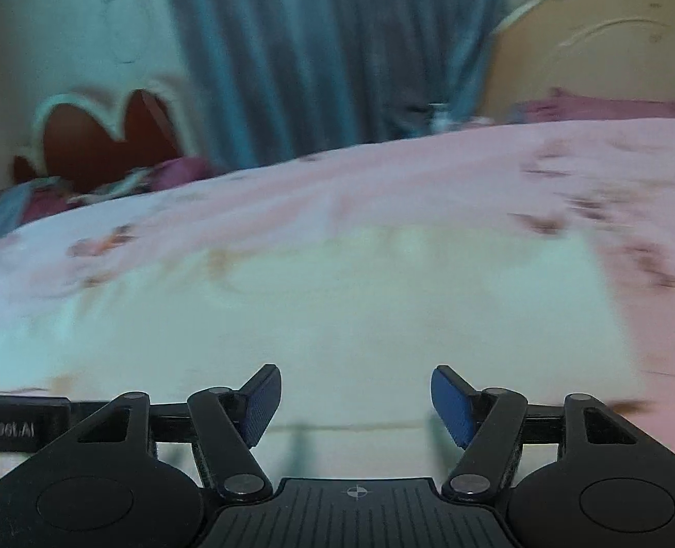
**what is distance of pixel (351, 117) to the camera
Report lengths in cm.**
142.1 cm

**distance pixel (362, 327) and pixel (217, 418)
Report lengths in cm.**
17.2 cm

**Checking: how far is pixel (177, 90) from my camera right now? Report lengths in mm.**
1454 mm

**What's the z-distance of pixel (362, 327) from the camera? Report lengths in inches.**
9.7 in

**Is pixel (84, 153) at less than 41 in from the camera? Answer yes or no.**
no

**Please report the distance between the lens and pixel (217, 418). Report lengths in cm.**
8.1 cm

